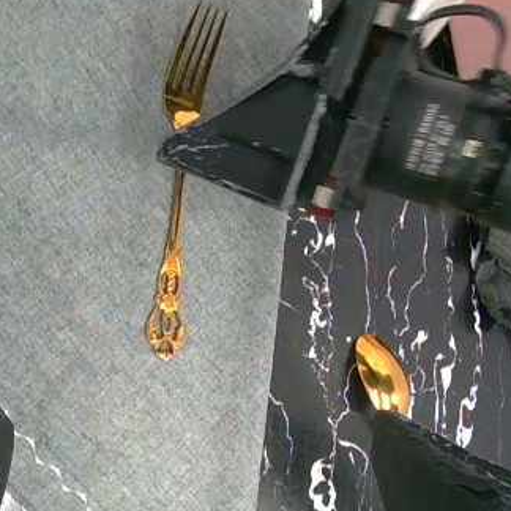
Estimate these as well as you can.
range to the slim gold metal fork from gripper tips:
28.2 cm
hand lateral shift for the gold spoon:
right 13.9 cm
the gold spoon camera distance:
46.0 cm
